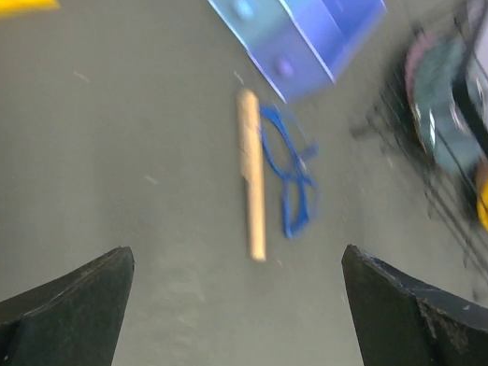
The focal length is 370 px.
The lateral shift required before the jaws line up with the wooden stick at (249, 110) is 13 mm right.
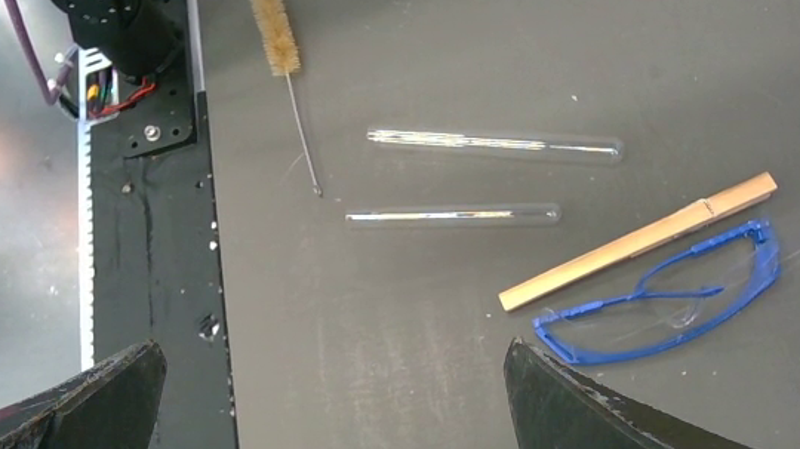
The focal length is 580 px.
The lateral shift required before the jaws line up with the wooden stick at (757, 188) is 254 mm right.
